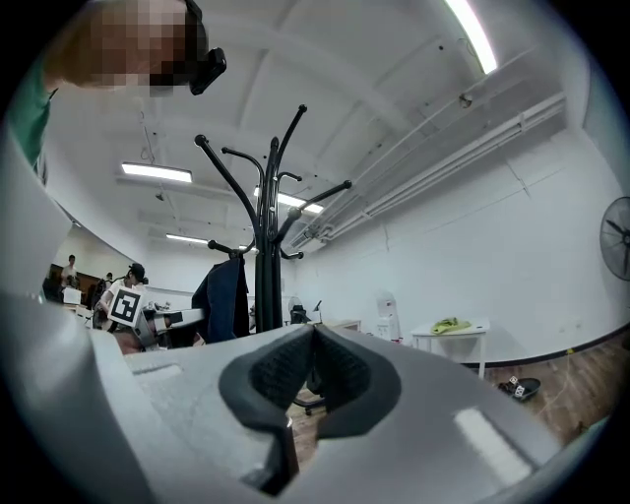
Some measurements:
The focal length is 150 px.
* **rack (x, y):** (266,226)
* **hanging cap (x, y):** Hanging cap not found.
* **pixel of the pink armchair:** Not in frame.
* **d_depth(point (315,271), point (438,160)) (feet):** 10.0
